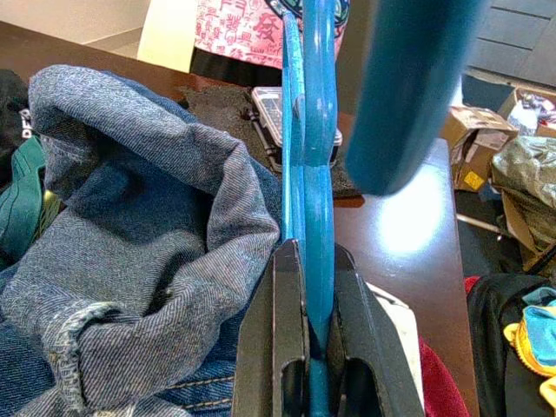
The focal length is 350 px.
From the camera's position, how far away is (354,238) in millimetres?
402

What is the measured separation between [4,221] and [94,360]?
0.216 m

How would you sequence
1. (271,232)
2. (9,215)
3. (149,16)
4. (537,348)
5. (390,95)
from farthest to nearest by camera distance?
1. (149,16)
2. (537,348)
3. (9,215)
4. (271,232)
5. (390,95)

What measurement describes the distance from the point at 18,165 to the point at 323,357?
0.299 m

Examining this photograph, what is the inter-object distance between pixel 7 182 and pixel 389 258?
0.382 m

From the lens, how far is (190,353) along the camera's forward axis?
9.4cm

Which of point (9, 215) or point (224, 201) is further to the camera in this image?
point (9, 215)

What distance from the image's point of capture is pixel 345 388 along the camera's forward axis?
6.8cm

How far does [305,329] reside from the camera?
6.8cm

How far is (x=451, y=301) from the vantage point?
356 mm

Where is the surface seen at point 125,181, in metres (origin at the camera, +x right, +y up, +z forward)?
(-0.074, 0.011, 0.172)

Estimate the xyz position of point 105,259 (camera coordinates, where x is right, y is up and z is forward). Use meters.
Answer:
(-0.074, -0.024, 0.151)

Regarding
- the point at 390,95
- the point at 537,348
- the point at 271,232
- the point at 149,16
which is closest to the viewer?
the point at 390,95

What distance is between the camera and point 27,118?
339 millimetres

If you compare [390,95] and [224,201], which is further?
[224,201]

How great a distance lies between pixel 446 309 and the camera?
34.8 cm

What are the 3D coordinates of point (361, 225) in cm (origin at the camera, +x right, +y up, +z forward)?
(10.0, -2.5, 42.0)

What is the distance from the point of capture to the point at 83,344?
82 millimetres

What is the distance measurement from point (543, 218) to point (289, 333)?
153.1cm

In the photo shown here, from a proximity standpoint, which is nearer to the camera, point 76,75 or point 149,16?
point 76,75

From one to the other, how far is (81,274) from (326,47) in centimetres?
12.8

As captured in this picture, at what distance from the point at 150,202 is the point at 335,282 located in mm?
119

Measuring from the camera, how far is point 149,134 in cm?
14.2
